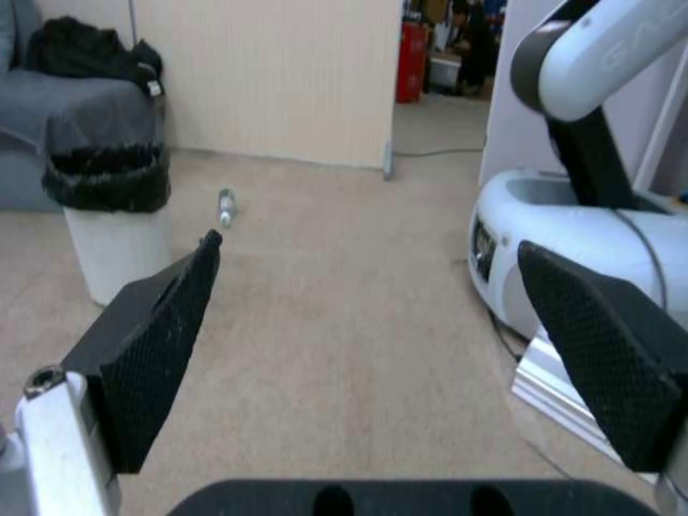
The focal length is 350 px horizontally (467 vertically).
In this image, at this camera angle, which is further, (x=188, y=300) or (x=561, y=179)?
(x=561, y=179)

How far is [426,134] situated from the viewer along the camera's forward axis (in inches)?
97.74

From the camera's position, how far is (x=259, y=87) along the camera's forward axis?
1715 mm

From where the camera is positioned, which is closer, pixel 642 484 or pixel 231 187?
pixel 642 484

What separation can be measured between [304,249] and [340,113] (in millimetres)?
803

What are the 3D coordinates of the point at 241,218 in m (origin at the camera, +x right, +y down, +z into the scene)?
(-0.376, -0.111, 1.255)

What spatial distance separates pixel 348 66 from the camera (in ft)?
5.430

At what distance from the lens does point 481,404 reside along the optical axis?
67.9 centimetres

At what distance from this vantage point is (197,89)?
1.740m

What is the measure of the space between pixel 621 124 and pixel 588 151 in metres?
1.041

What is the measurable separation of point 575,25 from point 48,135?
1.431 metres

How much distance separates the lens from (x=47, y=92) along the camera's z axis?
45.79 inches

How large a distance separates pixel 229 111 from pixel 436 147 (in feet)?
4.051

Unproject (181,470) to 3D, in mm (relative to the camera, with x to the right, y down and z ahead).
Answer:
(-257, 246, 545)

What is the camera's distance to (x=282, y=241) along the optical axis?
114.1cm

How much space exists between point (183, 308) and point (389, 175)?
1.616 m

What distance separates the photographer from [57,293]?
2.860ft

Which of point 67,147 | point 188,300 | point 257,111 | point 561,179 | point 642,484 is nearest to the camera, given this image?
point 188,300

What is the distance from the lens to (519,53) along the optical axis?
802mm

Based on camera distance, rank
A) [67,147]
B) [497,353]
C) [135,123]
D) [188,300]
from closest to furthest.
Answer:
[188,300] → [497,353] → [67,147] → [135,123]

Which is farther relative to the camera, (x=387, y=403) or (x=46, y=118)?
(x=46, y=118)

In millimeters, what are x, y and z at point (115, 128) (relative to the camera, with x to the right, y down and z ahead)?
(-895, -380, 1349)

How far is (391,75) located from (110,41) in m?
1.310
